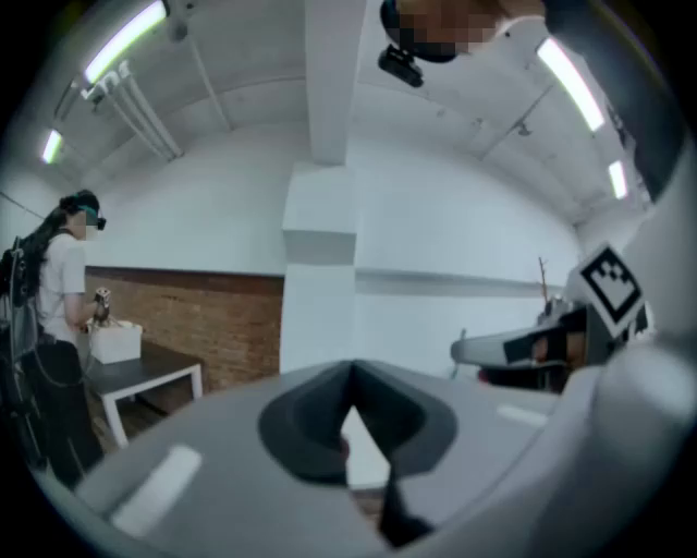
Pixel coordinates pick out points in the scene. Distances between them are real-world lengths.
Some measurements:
How far is the point at x=400, y=329 to the point at x=323, y=244? Reply in plain English. -> It comes to 0.788 m.
what is distance of the point at x=215, y=198 to the camera
Reply in plain English. -> Somewhere near 1.022 m.
How distant is the point at x=471, y=270 from the point at x=247, y=218? Reply in plain English. -> My estimate is 1.736 m.
please estimate depth for the point at x=350, y=186
Reply in plain English. -> It's roughly 0.928 m from the lens.
Say which is nearer to the lens: the point at x=323, y=244 or the point at x=471, y=270. Reply in plain English. -> Closer: the point at x=323, y=244
Along the viewing direction, how far away is the point at x=400, y=329? Reply in plain English. -> The point at x=400, y=329 sits about 1.121 m away.
